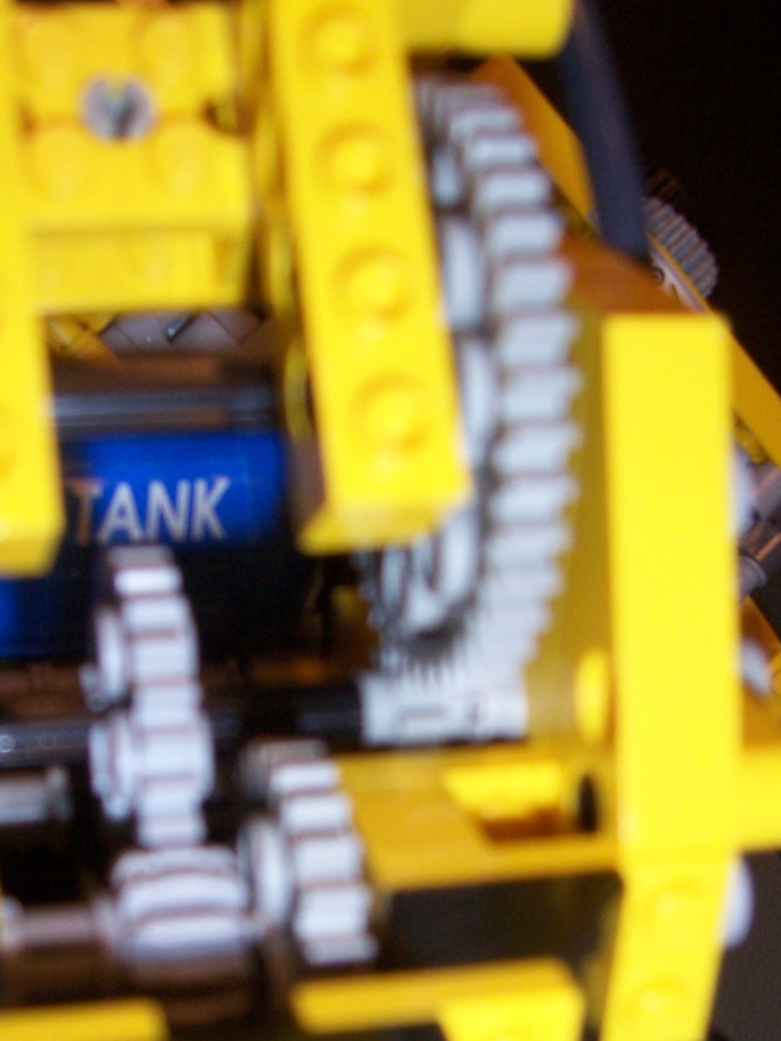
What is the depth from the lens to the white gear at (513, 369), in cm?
12.3
